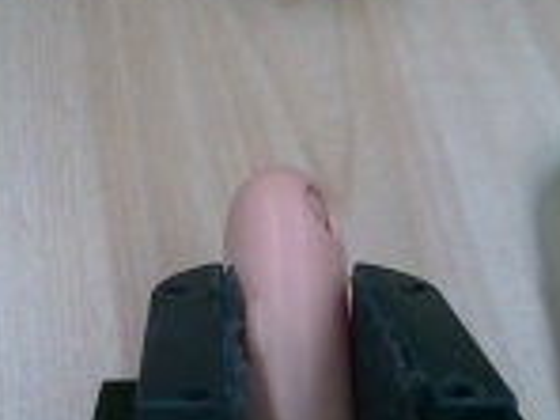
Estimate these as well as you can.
**Question:** what depth is the surface at (490, 70) at
Answer in mm.
**Answer:** Approximately 169 mm

**Question:** how far is the surface at (490, 70) from the surface at (331, 391) in real life
Answer in mm.
**Answer:** Approximately 96 mm

**Question:** How far does the surface at (395, 194) lie from the point of view of this shot? Answer in mm.
**Answer:** Approximately 152 mm

**Question:** Could you check if the surface at (236, 54) is closer to the camera than 79 mm?
**Answer:** No

**Question:** Is the surface at (459, 365) in excess of 200 mm from the lens?
**Answer:** No

**Question:** depth from camera for the surface at (546, 172)
Answer in mm.
**Answer:** Approximately 157 mm

